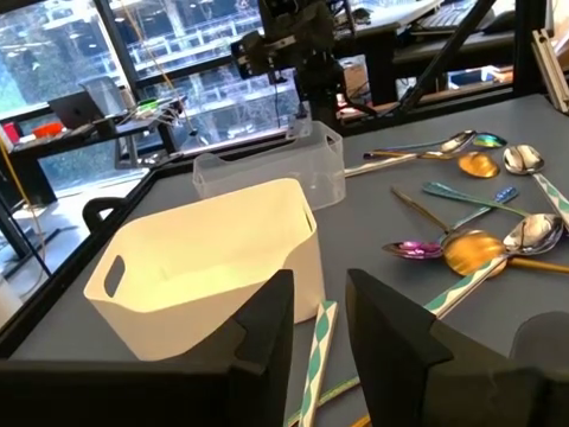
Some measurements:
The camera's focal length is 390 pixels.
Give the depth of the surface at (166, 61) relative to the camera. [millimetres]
It's 3335mm away.
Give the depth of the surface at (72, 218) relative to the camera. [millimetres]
It's 3204mm away.
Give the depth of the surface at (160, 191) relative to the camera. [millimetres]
It's 717mm away.
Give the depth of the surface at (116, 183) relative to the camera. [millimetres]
It's 3422mm away.
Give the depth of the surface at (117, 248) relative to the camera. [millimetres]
It's 382mm away.
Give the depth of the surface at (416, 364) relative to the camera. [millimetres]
It's 61mm away.
